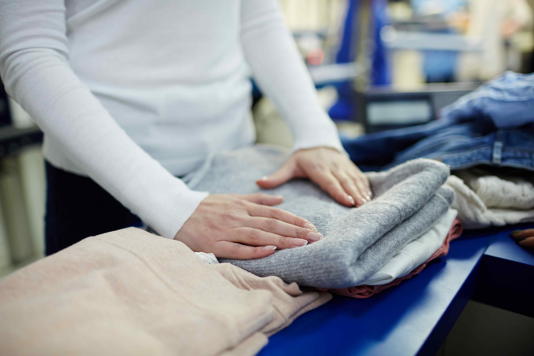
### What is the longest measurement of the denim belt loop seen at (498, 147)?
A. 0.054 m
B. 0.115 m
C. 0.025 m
A

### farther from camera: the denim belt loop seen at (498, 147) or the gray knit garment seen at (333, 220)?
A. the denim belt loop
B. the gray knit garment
A

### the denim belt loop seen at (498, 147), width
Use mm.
14 mm.

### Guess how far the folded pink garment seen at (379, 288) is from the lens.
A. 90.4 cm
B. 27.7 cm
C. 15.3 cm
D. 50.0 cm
D

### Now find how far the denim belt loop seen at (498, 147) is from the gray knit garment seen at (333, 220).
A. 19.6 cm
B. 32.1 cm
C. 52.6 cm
B

